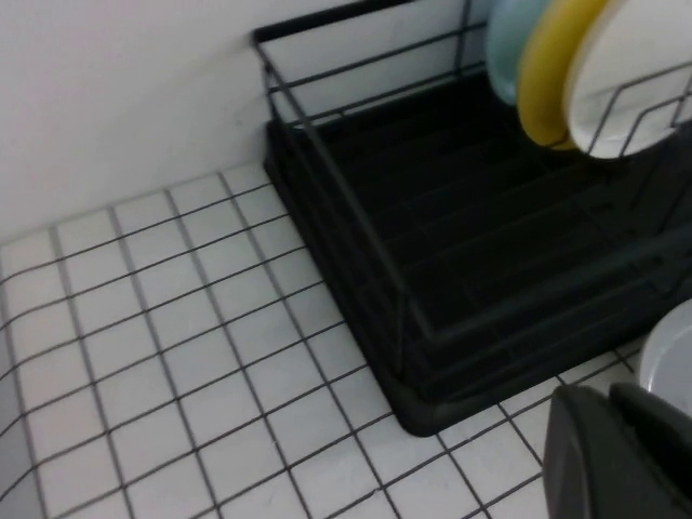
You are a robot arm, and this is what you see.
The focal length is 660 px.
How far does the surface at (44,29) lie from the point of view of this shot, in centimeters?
44.4 cm
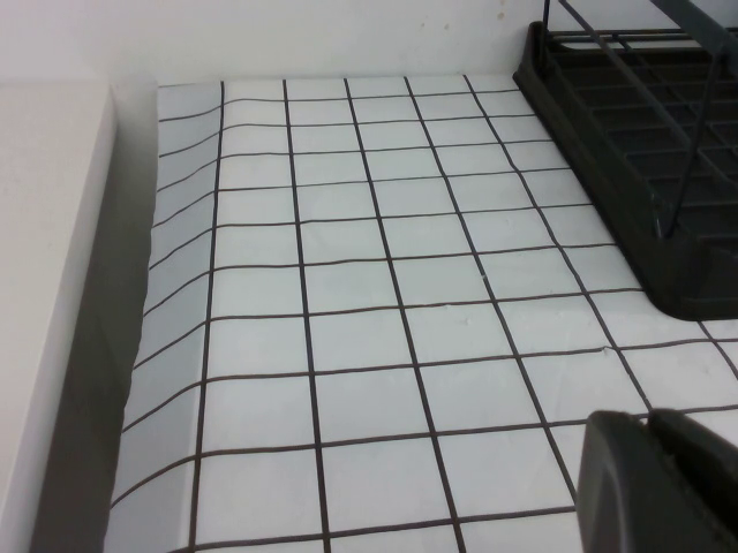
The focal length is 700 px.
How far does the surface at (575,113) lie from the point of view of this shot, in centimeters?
48.4 cm
